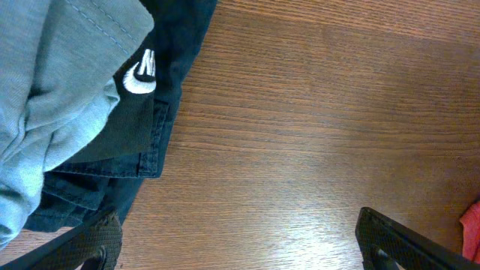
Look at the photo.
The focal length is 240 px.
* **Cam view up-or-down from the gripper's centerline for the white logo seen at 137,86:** Up
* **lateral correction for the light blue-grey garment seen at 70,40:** Left
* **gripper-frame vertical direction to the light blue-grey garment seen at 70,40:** Up
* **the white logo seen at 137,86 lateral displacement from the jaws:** Left: 54mm
